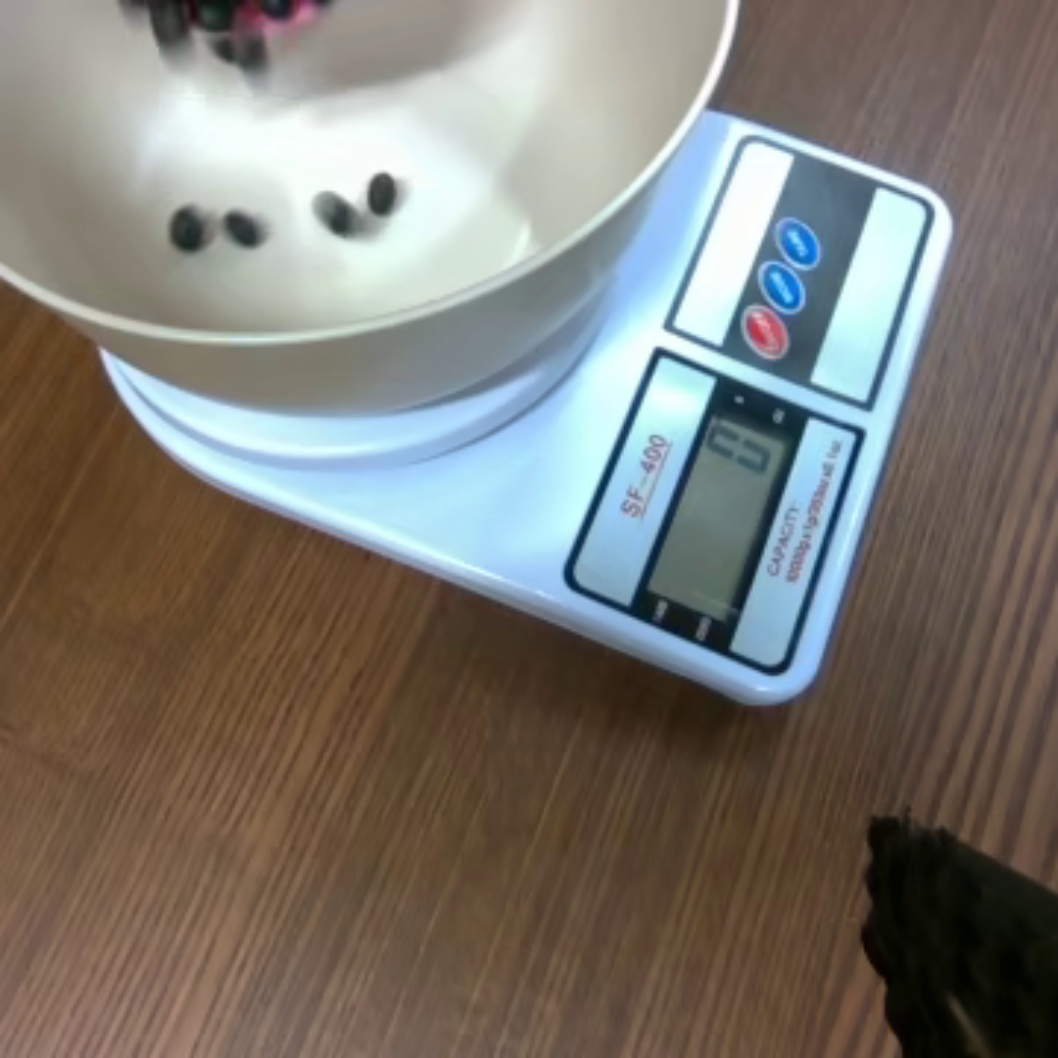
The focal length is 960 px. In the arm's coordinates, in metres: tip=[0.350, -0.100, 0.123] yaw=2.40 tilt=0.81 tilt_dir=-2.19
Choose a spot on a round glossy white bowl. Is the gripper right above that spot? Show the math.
Round glossy white bowl: pixel (521, 104)
Spot straight below the gripper: (510, 874)
Gap right in the picture ≈ 0.008 m
Gap up in the picture ≈ 0.189 m
Picture right, in the arm's axes = (cos(yaw), sin(yaw)) = (cos(2.40), sin(2.40)) = (-0.737, 0.675)
Picture up, in the arm's axes = (-sin(yaw), cos(yaw)) = (-0.675, -0.737)
Move = gap right × picture right + gap up × picture up = 0.008 × (-0.737, 0.675) + 0.189 × (-0.675, -0.737) = (-0.133, -0.134) m
New position = tip + move = (0.350, -0.100) + (-0.133, -0.134) = (0.217, -0.234) m
Length of the move = √((-0.133)² + (-0.134)²) = 0.189 m
Lined up (within 0.02 m)? 0.189 ≥ 0.02, so no
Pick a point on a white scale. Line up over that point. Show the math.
White scale: pixel (633, 489)
Spot straight below the gripper: (510, 874)
Gap right in the picture ≈ 0.032 m
Gap up in the picture ≈ 0.088 m
Picture right, in the arm's axes = (cos(yaw), sin(yaw)) = (cos(2.40), sin(2.40)) = (-0.737, 0.675)
Picture up, in the arm's axes = (-sin(yaw), cos(yaw)) = (-0.675, -0.737)
Move = gap right × picture right + gap up × picture up = 0.032 × (-0.737, 0.675) + 0.088 × (-0.675, -0.737) = (-0.083, -0.043) m
New position = tip + move = (0.350, -0.100) + (-0.083, -0.043) = (0.267, -0.143) m
Length of the move = √((-0.083)² + (-0.043)²) = 0.093 m
Lined up to begin with (within 0.02 m)? 0.093 ≥ 0.02, so no
